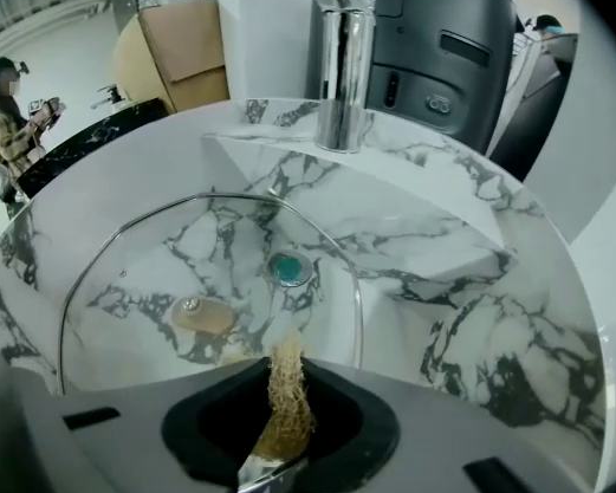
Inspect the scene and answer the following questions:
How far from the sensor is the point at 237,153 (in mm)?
208

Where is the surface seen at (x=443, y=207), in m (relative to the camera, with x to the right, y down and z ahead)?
(0.108, -0.033, 0.128)

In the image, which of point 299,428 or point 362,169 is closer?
point 299,428

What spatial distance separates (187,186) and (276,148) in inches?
6.55

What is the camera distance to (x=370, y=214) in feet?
0.54

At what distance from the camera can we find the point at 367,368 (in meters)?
0.15

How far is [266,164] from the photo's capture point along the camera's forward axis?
19.7 centimetres

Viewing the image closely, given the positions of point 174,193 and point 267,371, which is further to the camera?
point 174,193

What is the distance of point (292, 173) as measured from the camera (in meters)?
0.19

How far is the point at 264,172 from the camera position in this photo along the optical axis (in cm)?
20.6

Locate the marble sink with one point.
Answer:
(471, 322)

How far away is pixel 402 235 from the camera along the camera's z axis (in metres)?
0.16

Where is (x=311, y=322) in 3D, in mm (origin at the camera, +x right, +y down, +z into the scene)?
(5, 80, 180)

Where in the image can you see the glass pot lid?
[176,263]

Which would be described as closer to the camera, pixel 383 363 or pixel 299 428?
pixel 299 428

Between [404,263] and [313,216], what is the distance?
4.29 inches

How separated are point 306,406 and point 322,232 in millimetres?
174

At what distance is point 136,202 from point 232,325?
0.21m

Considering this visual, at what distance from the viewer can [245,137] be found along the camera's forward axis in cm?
20.0
